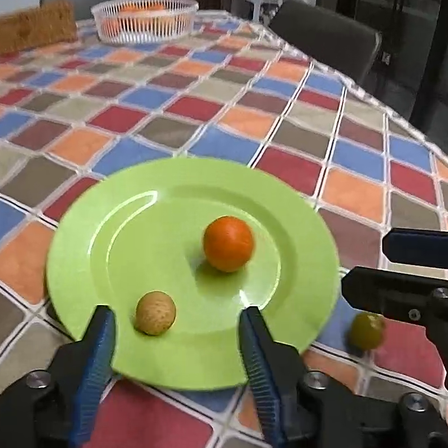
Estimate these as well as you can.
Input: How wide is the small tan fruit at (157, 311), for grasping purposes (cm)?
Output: 2.5 cm wide.
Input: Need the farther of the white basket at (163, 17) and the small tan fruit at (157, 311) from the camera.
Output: The white basket is the farther one.
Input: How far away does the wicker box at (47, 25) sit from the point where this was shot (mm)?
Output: The depth is 705 mm.
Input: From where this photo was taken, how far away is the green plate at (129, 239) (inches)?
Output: About 10.9 in from the camera.
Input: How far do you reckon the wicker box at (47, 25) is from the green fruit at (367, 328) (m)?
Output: About 0.878 m, straight-line.
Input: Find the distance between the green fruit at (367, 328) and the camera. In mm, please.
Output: Looks like 200 mm.
